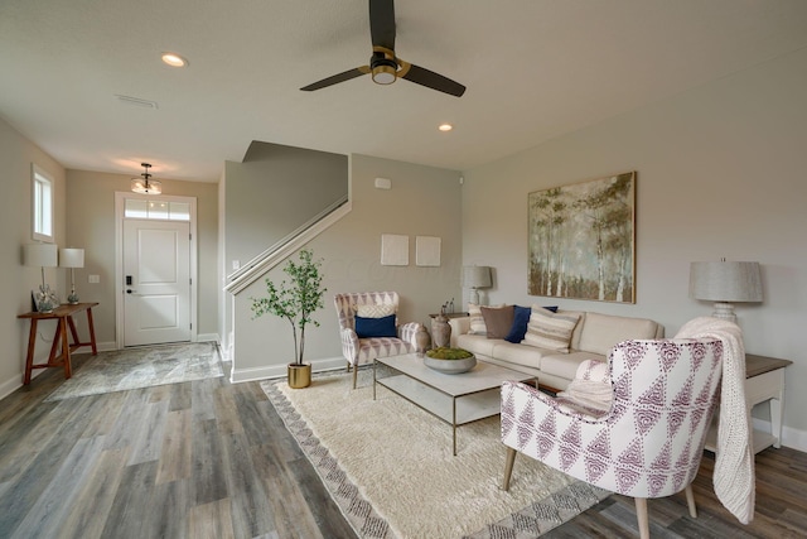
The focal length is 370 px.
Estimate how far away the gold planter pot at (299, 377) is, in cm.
379.7
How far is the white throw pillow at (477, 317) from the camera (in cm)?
430.1
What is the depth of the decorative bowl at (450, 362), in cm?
281.8
